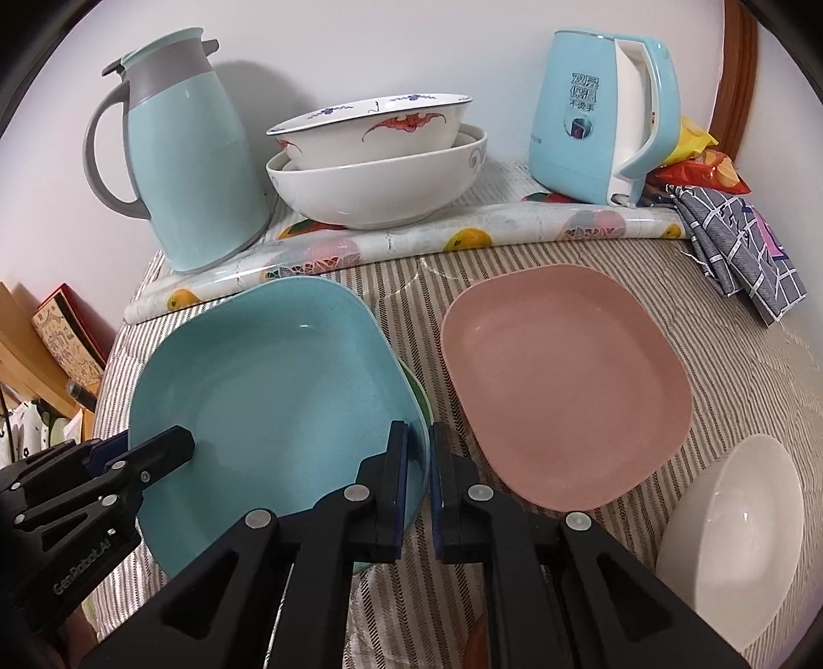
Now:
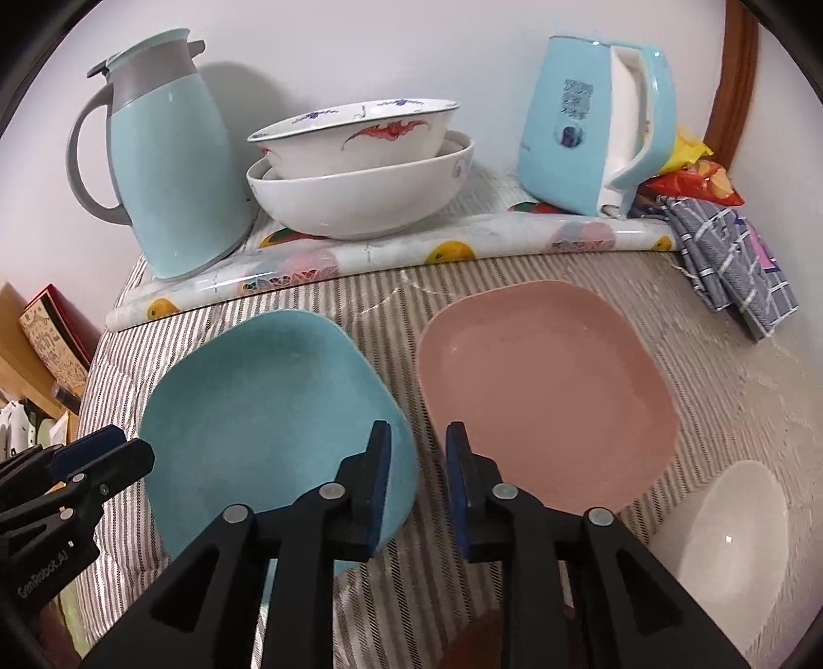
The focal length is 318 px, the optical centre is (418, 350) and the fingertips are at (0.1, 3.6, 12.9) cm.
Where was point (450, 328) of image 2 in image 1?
[471, 310]
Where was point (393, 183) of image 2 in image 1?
[410, 173]
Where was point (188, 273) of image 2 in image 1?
[207, 264]
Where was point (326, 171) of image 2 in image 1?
[345, 161]
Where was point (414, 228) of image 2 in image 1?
[432, 217]
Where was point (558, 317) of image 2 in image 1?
[575, 299]
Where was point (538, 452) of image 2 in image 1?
[559, 428]
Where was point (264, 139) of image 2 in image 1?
[281, 132]
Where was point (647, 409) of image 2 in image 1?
[661, 387]
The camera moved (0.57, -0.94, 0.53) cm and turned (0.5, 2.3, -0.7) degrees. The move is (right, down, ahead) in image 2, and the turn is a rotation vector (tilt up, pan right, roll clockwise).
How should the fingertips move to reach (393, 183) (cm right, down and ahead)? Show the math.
Match in image 1: (410, 173)
Lens distortion: too large to triangulate
Depth by eye ≈ 17.8 cm
Right of the camera ≈ -1.5 cm
Down from the camera ≈ -10.4 cm
From the fingertips = (right, down, depth) − fingertips = (-1.5, -10.4, 17.8) − (0.1, 3.6, 12.9) = (-1.6, -14.0, 4.9) cm
Would the fingertips close on that exact spot? no
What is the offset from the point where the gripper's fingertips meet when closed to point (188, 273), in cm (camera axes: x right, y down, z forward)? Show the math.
Match in image 1: (207, 264)
Lens distortion: too large to triangulate
Depth by eye ≈ 23.4 cm
Right of the camera ≈ -21.6 cm
Down from the camera ≈ -7.3 cm
From the fingertips = (right, down, depth) − fingertips = (-21.6, -7.3, 23.4) − (0.1, 3.6, 12.9) = (-21.7, -10.9, 10.5) cm
Would the fingertips close on that exact spot? no
